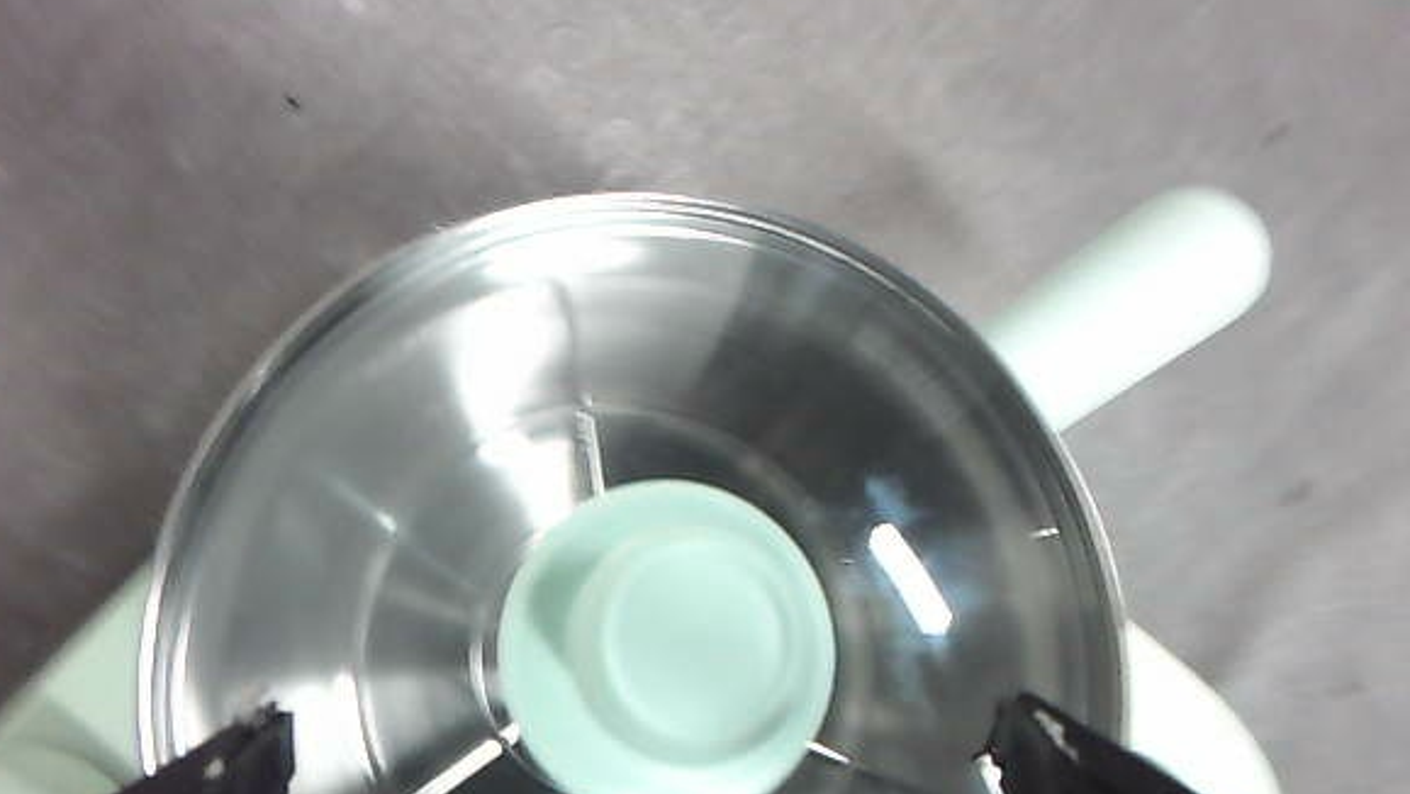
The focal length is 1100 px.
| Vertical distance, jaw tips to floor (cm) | 19.8 |
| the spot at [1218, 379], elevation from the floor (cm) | 0.0 |
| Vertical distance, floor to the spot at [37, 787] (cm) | 8.3 |
